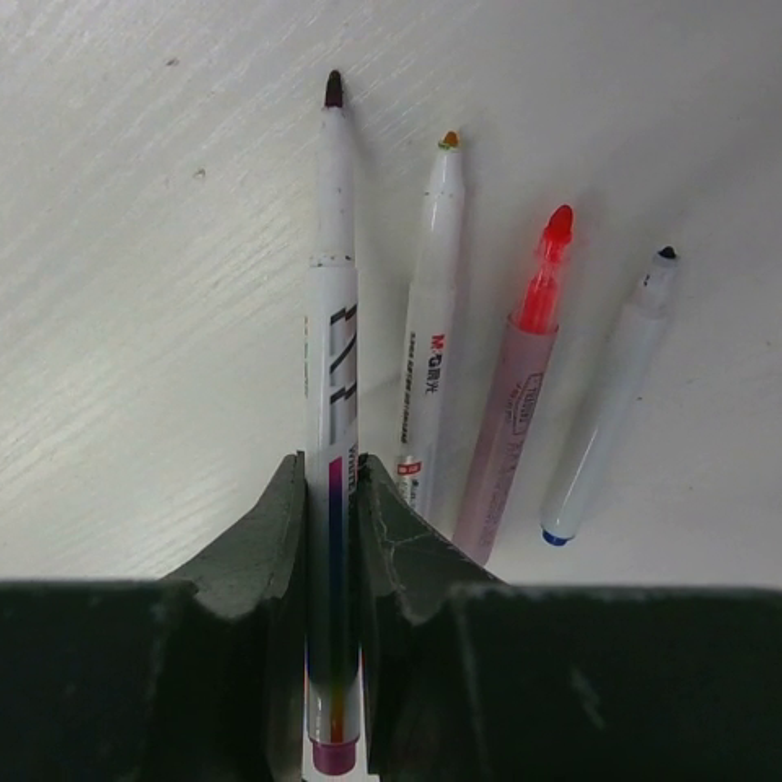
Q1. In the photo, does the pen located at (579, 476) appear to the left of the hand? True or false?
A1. False.

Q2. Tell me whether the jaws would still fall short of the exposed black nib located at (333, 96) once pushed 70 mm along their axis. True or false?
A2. False.

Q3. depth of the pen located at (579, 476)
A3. Around 158 mm.

